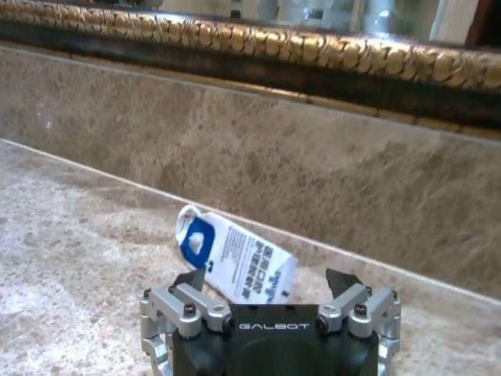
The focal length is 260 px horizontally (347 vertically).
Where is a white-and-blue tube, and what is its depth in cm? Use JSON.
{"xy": [238, 259], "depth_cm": 23.0}
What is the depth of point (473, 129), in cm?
24.1
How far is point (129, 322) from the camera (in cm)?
20.5
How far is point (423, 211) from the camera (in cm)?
27.0
